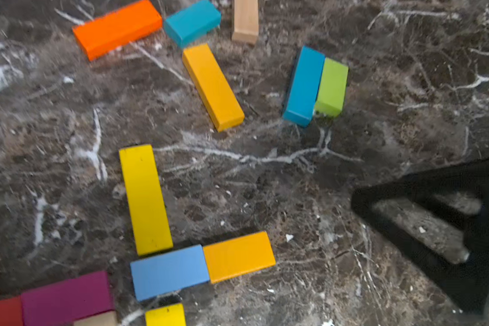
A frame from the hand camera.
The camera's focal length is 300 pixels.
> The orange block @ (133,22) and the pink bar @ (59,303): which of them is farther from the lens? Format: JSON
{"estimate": "orange block"}
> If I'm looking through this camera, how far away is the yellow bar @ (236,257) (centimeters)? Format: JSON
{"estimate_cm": 25.5}
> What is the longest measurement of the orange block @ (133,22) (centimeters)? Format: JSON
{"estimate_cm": 8.9}
